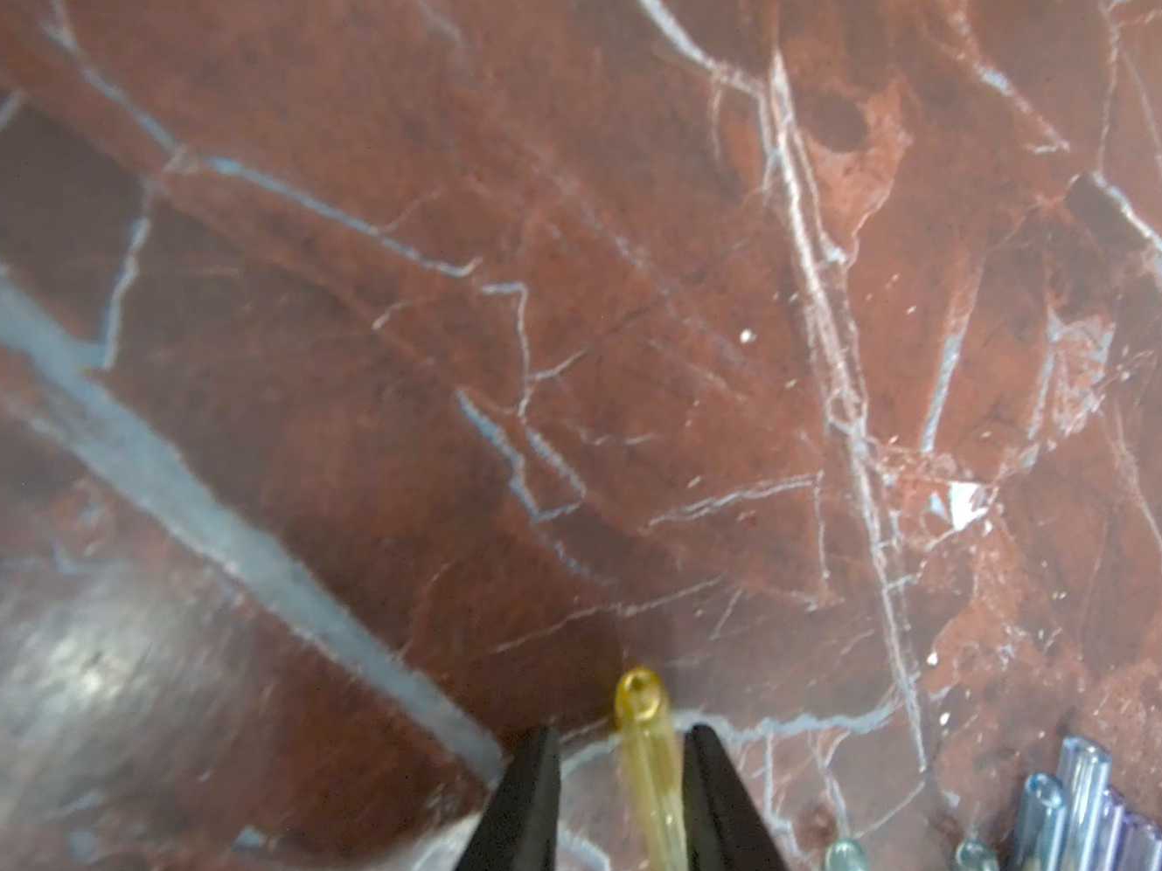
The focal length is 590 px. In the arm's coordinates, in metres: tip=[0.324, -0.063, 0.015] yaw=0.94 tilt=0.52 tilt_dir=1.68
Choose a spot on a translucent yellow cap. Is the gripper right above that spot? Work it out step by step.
Translucent yellow cap: at (650, 773)
Where the gripper would land: (605, 734)
Error right in the image ~ 0.009 m
Error up in the image ~ -0.009 m
Image right, in the arm's axes = (cos(yaw), sin(yaw)) = (cos(0.94), sin(0.94)) = (0.590, 0.808)
Image up, in the arm's axes = (-sin(yaw), cos(yaw)) = (-0.808, 0.590)
Move = error right * image right + error up * image up = 0.009 * (0.590, 0.808) + (-0.009) * (-0.808, 0.590) = (0.013, 0.002) m
New position = tip + move = (0.324, -0.063) + (0.013, 0.002) = (0.337, -0.061) m
Length of the move = sqrt(0.013**2 + 0.002**2) = 0.013 m
Lined up (within 0.02 m)? 0.013 < 0.02, so yes
